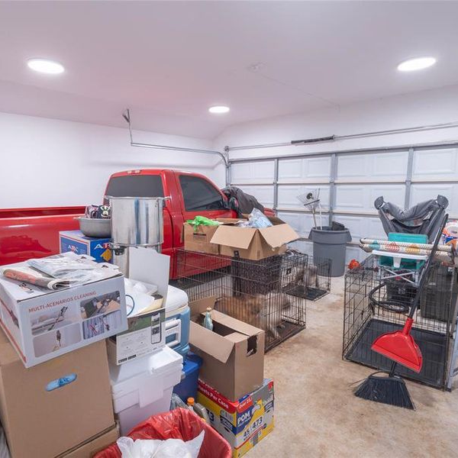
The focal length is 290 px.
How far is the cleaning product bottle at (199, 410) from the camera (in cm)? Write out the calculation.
Endpoints: (186, 401), (209, 420)
Actual size ≈ 16.2 cm
Size in pixels = √((209 - 186)² + (420 - 401)²) = 30 px
Depth = focal length × actual size / size in pixels = 290 × 16.2 / 30 = 156.6 cm
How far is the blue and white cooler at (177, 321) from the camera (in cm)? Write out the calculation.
Endpoints: (177, 287), (177, 352)
Actual size ≈ 36.1 cm
Size in pixels = 352 - 287 = 65 px
Depth = focal length × actual size / size in pixels = 290 × 36.1 / 65 = 161.1 cm
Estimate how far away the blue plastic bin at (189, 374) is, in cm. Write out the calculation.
Endpoints: (197, 355), (182, 400)
Actual size ≈ 27.6 cm
Size in pixels = √((197 - 182)² + (400 - 355)²) = 47 px
Depth = focal length × actual size / size in pixels = 290 × 27.6 / 47 = 170.3 cm
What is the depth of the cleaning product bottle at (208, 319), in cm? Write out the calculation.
Endpoints: (209, 307), (209, 330)
Actual size ≈ 16.0 cm
Size in pixels = 330 - 307 = 23 px
Depth = focal length × actual size / size in pixels = 290 × 16.0 / 23 = 201.7 cm
